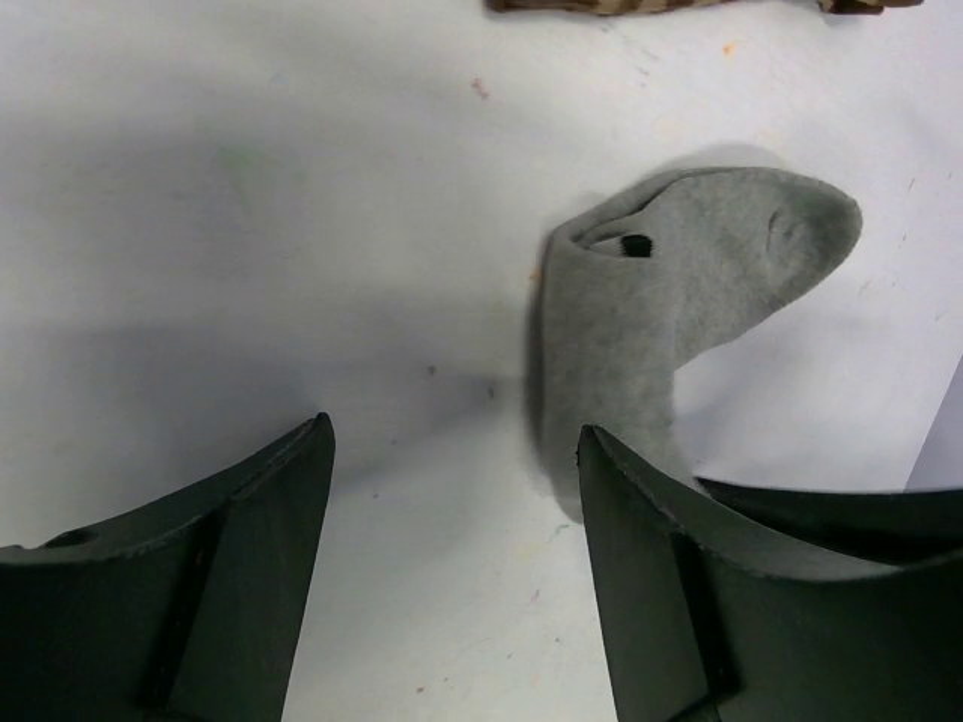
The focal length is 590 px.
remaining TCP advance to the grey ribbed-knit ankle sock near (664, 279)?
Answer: 5.1 cm more.
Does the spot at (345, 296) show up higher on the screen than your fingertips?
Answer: Yes.
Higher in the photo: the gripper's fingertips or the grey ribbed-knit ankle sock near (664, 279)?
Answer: In the photo, the grey ribbed-knit ankle sock near (664, 279) appears higher than the gripper's fingertips.
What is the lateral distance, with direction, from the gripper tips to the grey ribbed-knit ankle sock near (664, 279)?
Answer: Looks like 6.0 cm right.
